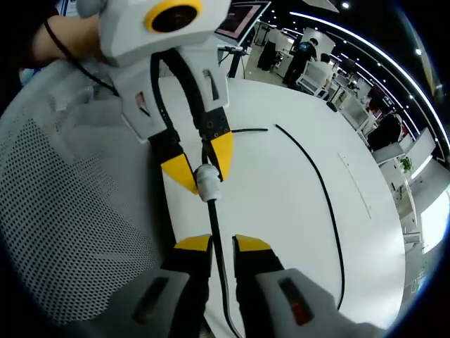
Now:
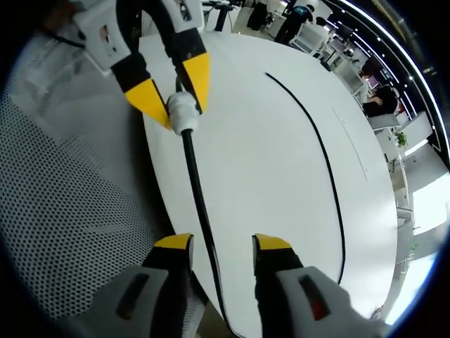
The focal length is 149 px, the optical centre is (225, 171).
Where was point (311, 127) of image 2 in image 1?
[315, 174]
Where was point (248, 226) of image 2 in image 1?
hidden
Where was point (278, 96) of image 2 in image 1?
[285, 146]
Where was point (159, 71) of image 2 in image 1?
[178, 117]
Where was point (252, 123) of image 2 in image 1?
[260, 175]
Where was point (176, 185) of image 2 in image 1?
[190, 229]
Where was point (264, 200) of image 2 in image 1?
hidden
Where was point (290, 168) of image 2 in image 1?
[293, 216]
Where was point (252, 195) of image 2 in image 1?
hidden
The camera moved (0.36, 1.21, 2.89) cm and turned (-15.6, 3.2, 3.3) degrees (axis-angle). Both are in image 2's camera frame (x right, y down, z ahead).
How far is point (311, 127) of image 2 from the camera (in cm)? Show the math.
Match in image 1: (315, 174)
Lens distortion: too large to triangulate
Depth: about 31.0 cm
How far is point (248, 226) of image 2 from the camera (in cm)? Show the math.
Match in image 1: hidden, so can't triangulate
Depth: about 19.4 cm
